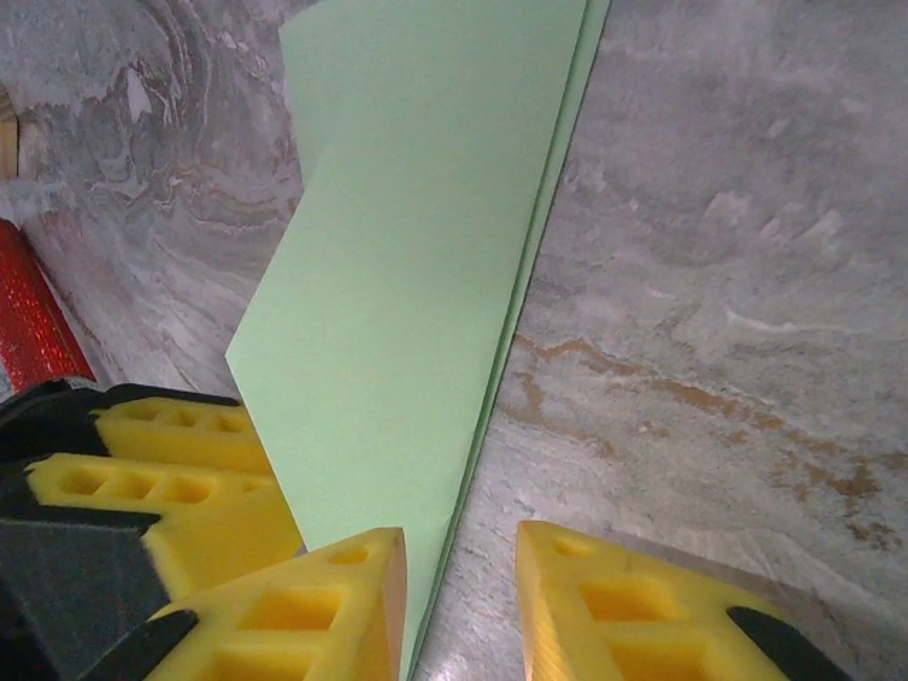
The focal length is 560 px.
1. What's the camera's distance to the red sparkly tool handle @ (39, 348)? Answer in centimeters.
32.7 cm
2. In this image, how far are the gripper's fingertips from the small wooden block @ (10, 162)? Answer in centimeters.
42.9 cm
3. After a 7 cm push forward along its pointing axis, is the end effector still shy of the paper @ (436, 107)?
No
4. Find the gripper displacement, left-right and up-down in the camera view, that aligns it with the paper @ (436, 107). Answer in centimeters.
Left by 0.5 cm / up by 6.7 cm
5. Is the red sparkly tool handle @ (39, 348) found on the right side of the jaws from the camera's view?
No
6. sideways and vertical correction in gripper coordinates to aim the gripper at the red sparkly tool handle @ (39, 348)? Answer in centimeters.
Left by 24.9 cm / down by 7.1 cm
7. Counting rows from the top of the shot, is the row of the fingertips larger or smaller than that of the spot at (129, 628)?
Smaller
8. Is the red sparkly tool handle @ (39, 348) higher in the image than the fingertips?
Yes
